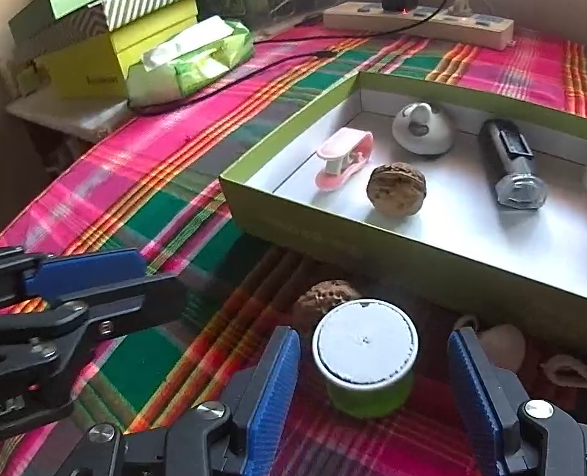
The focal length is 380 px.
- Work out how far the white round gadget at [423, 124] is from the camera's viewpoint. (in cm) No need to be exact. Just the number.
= 22
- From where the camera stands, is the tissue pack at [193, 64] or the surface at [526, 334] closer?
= surface at [526, 334]
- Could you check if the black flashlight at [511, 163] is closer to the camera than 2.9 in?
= no
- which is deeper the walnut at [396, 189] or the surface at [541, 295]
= walnut at [396, 189]
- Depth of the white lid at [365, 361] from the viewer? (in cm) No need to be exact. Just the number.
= 11
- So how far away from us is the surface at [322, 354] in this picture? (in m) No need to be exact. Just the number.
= 0.12
